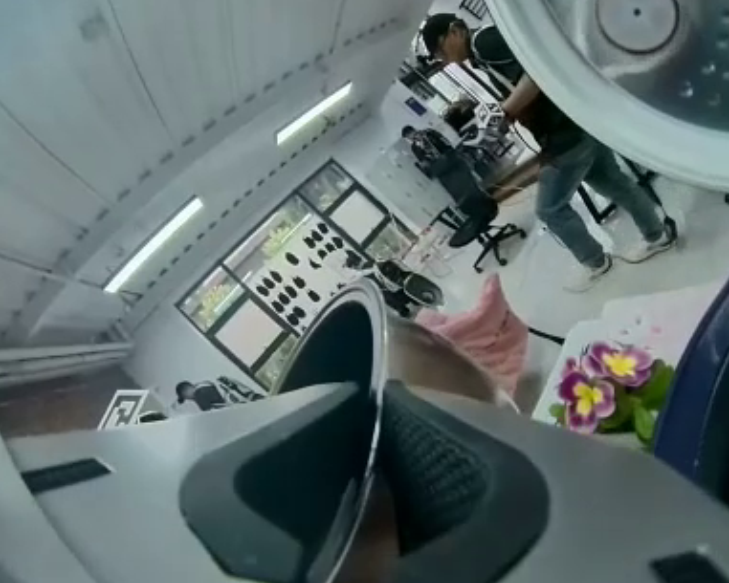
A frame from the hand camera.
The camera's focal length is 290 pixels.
Operator: Quick one: the spot at 307,159 nearer the lens than the spot at 165,161? Reply YES or NO.
Robot: NO
Operator: camera to the spot at 330,157 distance pls
Give it in m.
Robot: 4.49
Operator: How far off is the spot at 188,264 from whoever took this picture in m?
Robot: 3.96
Operator: What's the distance from my viewpoint to the spot at 366,157 in m?
Robot: 4.59
Operator: How long would a straight line from the spot at 188,264 to the spot at 307,159 be in m?
Robot: 2.50
Operator: Estimate the camera's range to the spot at 173,354. Give it in m.
Robot: 3.88
Operator: Could you estimate how far the spot at 259,320 is from the camera in m?
Robot: 4.34
